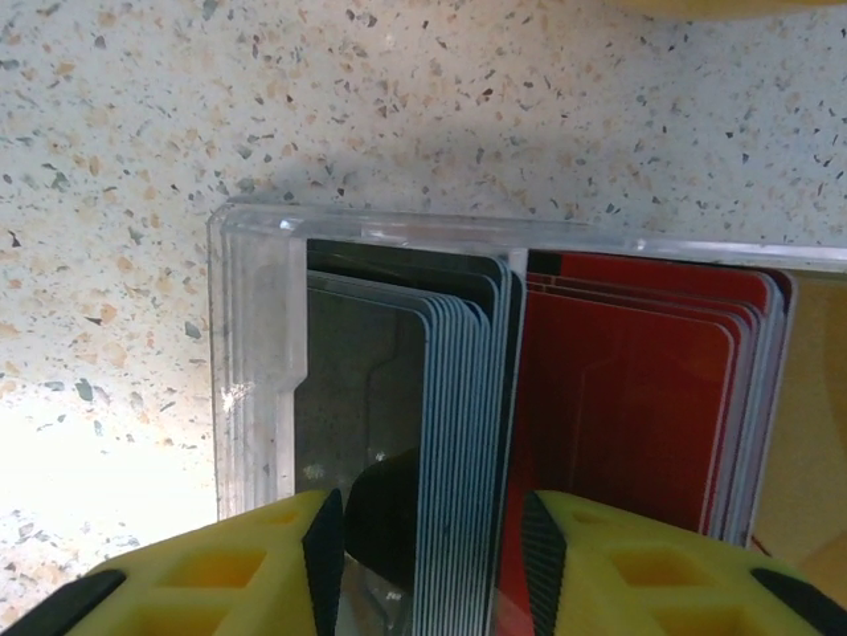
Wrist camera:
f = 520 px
For someone facing the lens head-on, which arm, left or right, would have to reach across their body to touch the box near (x=253, y=359)?
[A] left [B] right
[A]
If this image were rotated a full 360 degrees, on which side of the red cards near (x=622, y=399) would the blue cards near (x=463, y=439) be, right or left?
[A] left [B] right
[A]
Which half of the photo, right or left, would you crop off to keep the part of the box near (x=253, y=359)?
[A] right [B] left
[A]
A point further along the ray from the red cards near (x=622, y=399) past the blue cards near (x=463, y=439) lies on which side of the blue cards near (x=463, y=439), left or right?
[A] left [B] right
[A]
